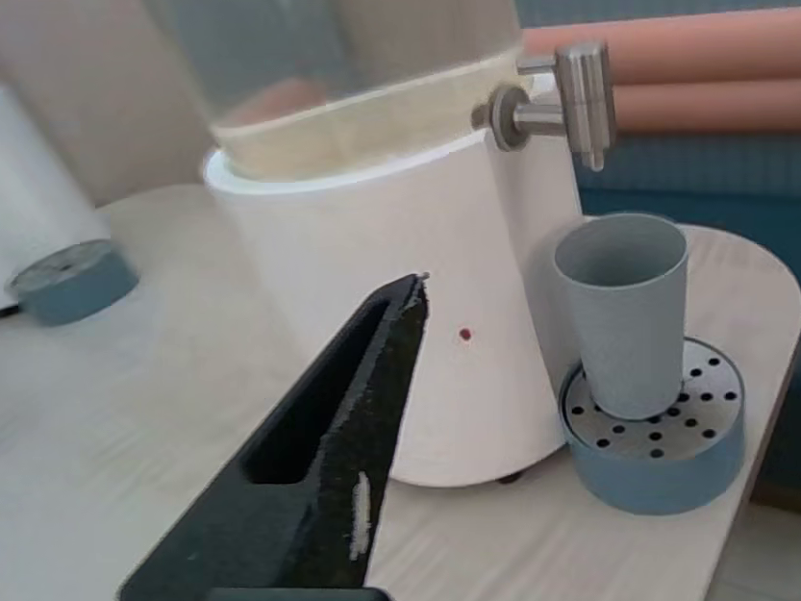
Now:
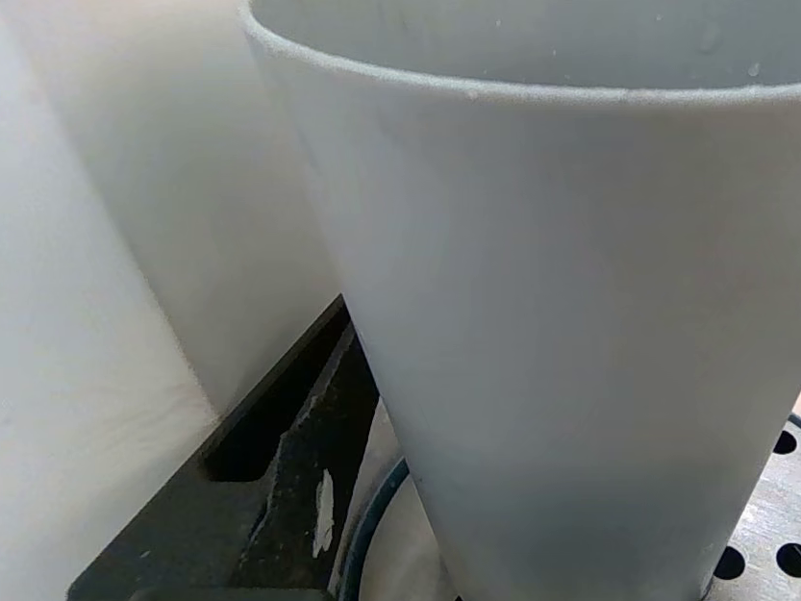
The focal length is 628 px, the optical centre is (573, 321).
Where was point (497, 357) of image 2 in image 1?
[594, 324]
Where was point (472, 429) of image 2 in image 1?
[590, 340]
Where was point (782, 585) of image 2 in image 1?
[695, 404]
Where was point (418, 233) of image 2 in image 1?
[580, 304]
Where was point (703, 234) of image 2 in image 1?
[623, 304]
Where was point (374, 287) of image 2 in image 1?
[571, 312]
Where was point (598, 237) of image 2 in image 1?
[607, 305]
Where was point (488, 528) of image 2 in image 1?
[596, 368]
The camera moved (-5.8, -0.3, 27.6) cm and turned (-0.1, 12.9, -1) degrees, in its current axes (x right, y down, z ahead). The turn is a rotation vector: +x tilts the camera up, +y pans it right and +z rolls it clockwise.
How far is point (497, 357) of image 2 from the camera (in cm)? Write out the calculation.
Match in image 1: (594, 324)
Lens distortion: small
Corrected for the turn = (594, 324) rotated by (0.1, -12.9, 1) degrees = (451, 322)
Shift in x = 451 − 497 = -46 px
Pixels from centre = 451 − 573 = -122 px
Depth = (focal length × move right − pixels from centre × move ahead) / shift = (628 × (-5.8) − (-122) × 27.6) / (-46) = (-3642.4 − (-3367.2)) / (-46) = -275.2 / (-46) = 6.0 cm
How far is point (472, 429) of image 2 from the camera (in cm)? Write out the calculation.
Match in image 1: (590, 340)
Lens distortion: small
Corrected for the turn = (590, 340) rotated by (0.1, -12.9, 1) degrees = (447, 338)
Shift in y = 338 − 429 = -91 px
Pixels from centre = 338 − 321 = 17 px
Depth = (focal length × move down − pixels from centre × move ahead) / shift = (628 × (-0.3) − 17 × 27.6) / (-91) = (-188.4 − 469.2) / (-91) = -657.6 / (-91) = 7.2 cm
